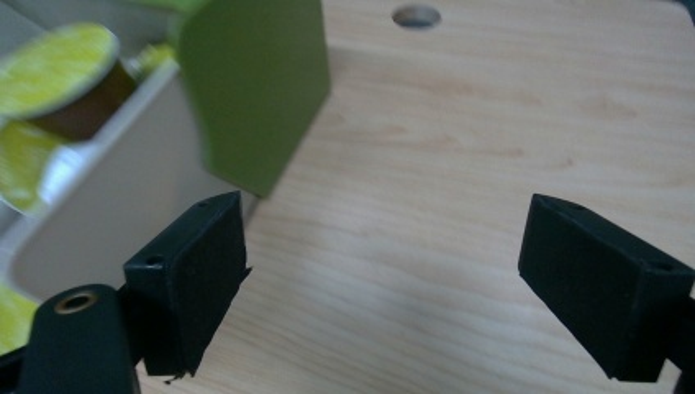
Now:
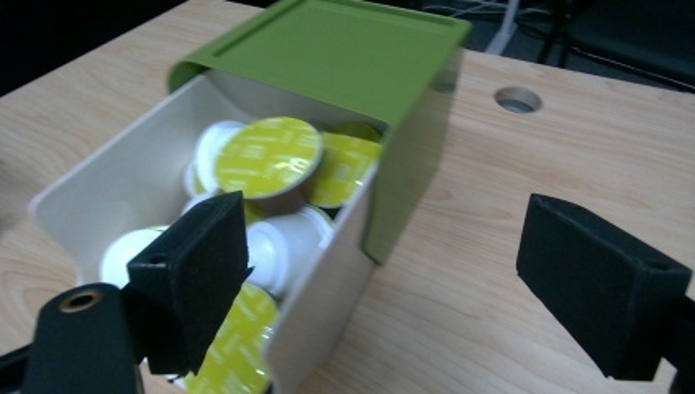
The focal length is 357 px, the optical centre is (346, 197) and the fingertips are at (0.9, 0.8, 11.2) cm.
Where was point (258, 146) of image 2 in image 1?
[42, 60]
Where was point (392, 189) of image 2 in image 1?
[234, 100]
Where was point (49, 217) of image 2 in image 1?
out of view
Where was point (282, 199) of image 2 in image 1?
[81, 119]
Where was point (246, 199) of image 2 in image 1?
[30, 120]
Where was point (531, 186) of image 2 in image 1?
[427, 99]
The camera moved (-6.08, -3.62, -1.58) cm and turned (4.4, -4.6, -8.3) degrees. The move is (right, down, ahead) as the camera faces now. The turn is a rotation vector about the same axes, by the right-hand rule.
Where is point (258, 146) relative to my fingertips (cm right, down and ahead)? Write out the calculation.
Same point in image 1: (42, 60)
Lens distortion: small
With the camera's turn undone = (42, 60) rotated by (-4.4, 4.6, 8.3) degrees = (115, 61)
Shift in x = 115 - 258 = -143 px
Pixels from centre = 115 - 346 = -231 px
Depth = (focal length * move right - pixels from centre * move ahead) / shift = (357 * (-6.08) - (-231) * (-1.58)) / (-143) = (-2170.56 - 364.98) / (-143) = -2535.54 / (-143) = 17.7 cm
Right of the camera = (x - centre x) * depth / focal length = (258 - 346) * 17.7 / 357 = -4.4 cm
Down from the camera = (y - centre y) * depth / focal length = (146 - 197) * 17.7 / 357 = -2.5 cm
From the fingertips = (right, down, depth) - fingertips = (-4.4, -2.5, 17.7) - (0.9, 0.8, 11.2) = (-5.3, -3.3, 6.5) cm
Between the fingers? no
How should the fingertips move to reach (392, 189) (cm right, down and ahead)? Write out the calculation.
Same point in image 1: (234, 100)
Lens distortion: small
With the camera's turn undone = (234, 100) rotated by (-4.4, 4.6, 8.3) degrees = (279, 118)
Shift in x = 279 - 392 = -113 px
Pixels from centre = 279 - 346 = -67 px
Depth = (focal length * move right - pixels from centre * move ahead) / shift = (357 * (-6.08) - (-67) * (-1.58)) / (-113) = (-2170.56 - 105.86) / (-113) = -2276.42 / (-113) = 20.1 cm
Right of the camera = (x - centre x) * depth / focal length = (392 - 346) * 20.1 / 357 = 2.6 cm
Down from the camera = (y - centre y) * depth / focal length = (189 - 197) * 20.1 / 357 = -0.5 cm
From the fingertips = (right, down, depth) - fingertips = (2.6, -0.5, 20.1) - (0.9, 0.8, 11.2) = (1.7, -1.3, 8.9) cm
Between the fingers? no
